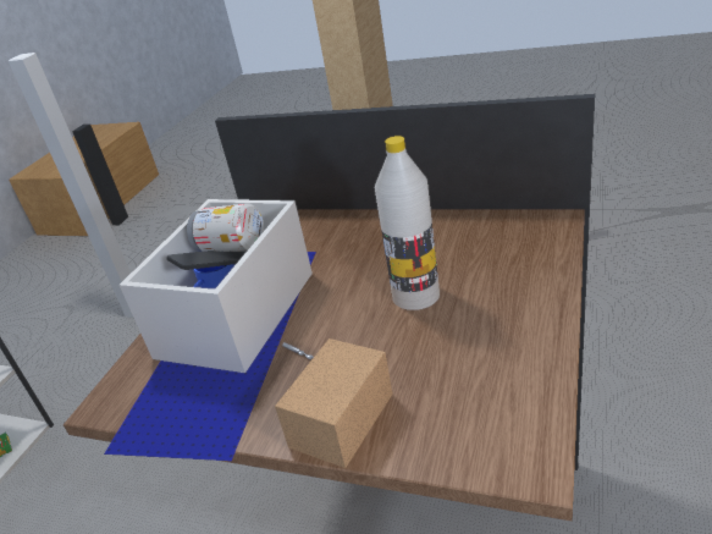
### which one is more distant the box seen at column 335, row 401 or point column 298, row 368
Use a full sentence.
Comparing how far the box seen at column 335, row 401 and point column 298, row 368 are from the camera, the farther is point column 298, row 368.

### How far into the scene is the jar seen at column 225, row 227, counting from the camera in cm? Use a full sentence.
The distance from the camera to the jar seen at column 225, row 227 is 114.4 centimetres.

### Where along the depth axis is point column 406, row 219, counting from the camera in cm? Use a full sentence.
The distance from the camera to point column 406, row 219 is 105.0 centimetres.

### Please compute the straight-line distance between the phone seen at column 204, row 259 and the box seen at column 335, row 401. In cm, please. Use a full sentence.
Between the phone seen at column 204, row 259 and the box seen at column 335, row 401, the distance is 40.6 centimetres.

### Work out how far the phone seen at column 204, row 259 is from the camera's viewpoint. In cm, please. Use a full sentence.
The z-distance from the camera to the phone seen at column 204, row 259 is 112.7 centimetres.

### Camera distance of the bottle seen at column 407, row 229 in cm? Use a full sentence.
From the lens, the bottle seen at column 407, row 229 is about 106.1 centimetres away.

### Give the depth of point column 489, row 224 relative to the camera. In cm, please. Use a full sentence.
Seen from the camera, point column 489, row 224 lies at a depth of 135.7 centimetres.

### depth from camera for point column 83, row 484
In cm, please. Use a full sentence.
Seen from the camera, point column 83, row 484 lies at a depth of 202.6 centimetres.

